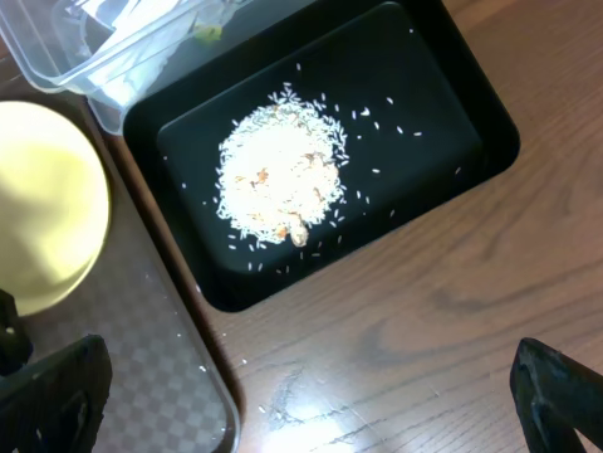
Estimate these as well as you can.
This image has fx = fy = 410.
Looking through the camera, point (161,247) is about 14.2 inches away.
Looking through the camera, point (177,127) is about 14.2 inches away.
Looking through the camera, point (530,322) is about 13.1 inches away.
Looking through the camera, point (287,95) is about 13.9 inches away.
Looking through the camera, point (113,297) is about 14.2 inches away.
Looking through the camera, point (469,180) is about 13.4 inches away.
